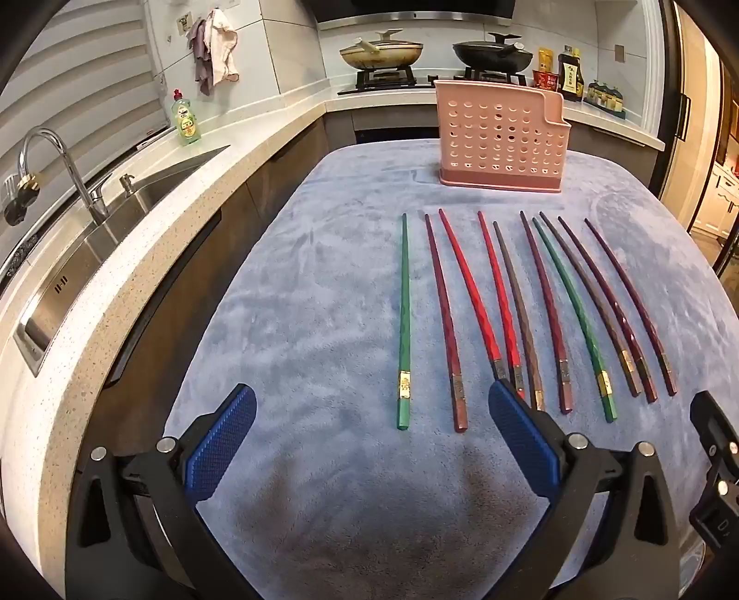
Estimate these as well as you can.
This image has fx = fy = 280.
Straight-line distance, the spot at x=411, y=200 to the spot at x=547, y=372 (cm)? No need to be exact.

26 centimetres.

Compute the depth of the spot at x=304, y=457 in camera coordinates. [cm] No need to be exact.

16 centimetres.

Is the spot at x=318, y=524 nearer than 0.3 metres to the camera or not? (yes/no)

Yes.

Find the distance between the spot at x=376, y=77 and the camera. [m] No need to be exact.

0.88 metres.

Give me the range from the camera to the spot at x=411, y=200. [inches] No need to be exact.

14 inches.

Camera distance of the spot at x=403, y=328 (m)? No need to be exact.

0.22 metres.

